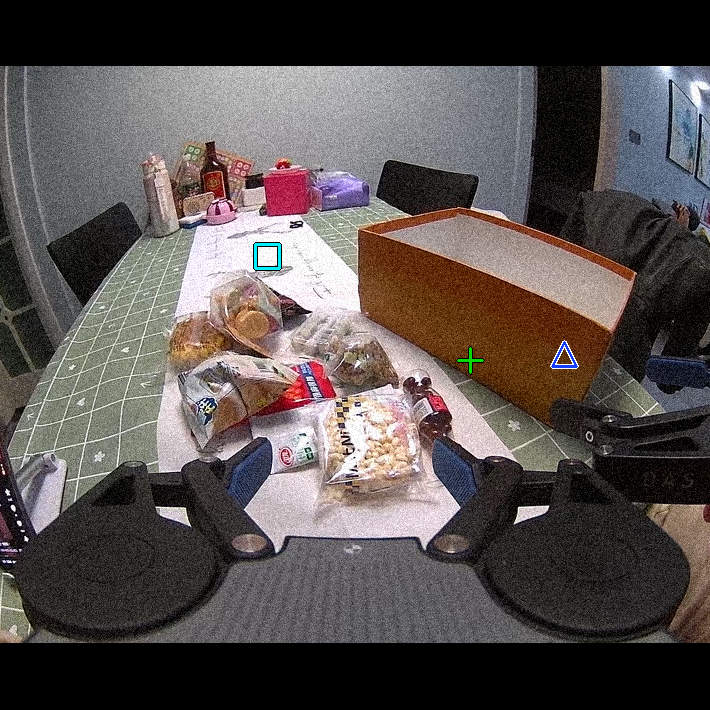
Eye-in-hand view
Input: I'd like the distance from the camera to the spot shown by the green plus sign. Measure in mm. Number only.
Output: 334
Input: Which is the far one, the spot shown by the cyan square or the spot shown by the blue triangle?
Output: spot shown by the cyan square
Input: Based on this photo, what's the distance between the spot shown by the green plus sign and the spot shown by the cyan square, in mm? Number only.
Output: 456
